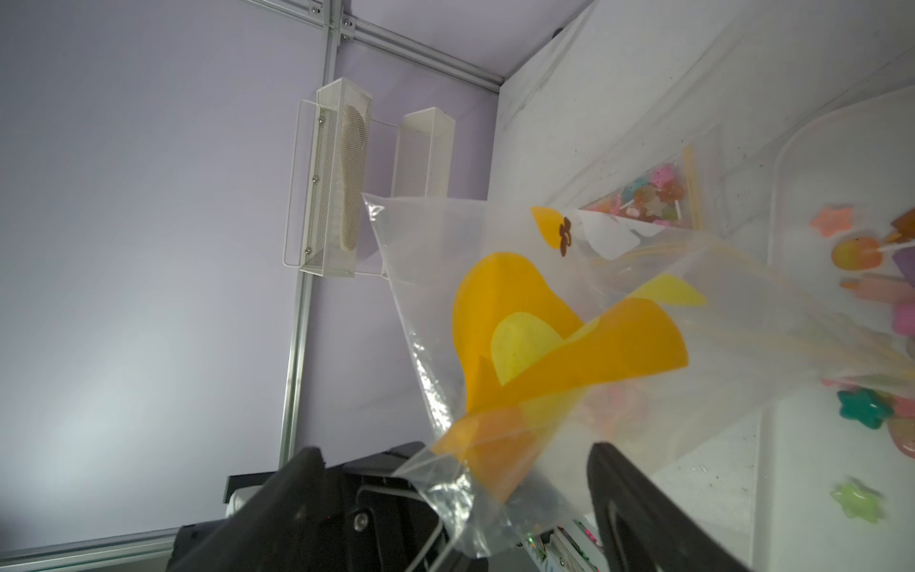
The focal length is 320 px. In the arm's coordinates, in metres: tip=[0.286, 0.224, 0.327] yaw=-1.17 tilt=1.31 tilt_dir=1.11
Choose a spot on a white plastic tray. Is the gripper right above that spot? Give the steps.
White plastic tray: at (821, 442)
Going straight down, the gripper lands at: (899, 436)
Gap right in the image ≈ -0.037 m
Gap up in the image ≈ -0.006 m
Image right, in the arm's axes = (cos(yaw), sin(yaw)) = (cos(-1.17), sin(-1.17)) = (0.390, -0.921)
Image up, in the arm's axes = (-sin(yaw), cos(yaw)) = (0.921, 0.390)
Move = gap right × image right + gap up × image up = -0.037 × (0.390, -0.921) + (-0.006) × (0.921, 0.390) = (-0.020, 0.032) m
Goal = tip + move = (0.286, 0.224) + (-0.020, 0.032) = (0.266, 0.256) m
Distance to move = √((-0.020)² + 0.032²) = 0.038 m
Lined up (within 0.02 m)? 0.038 ≥ 0.02, so no
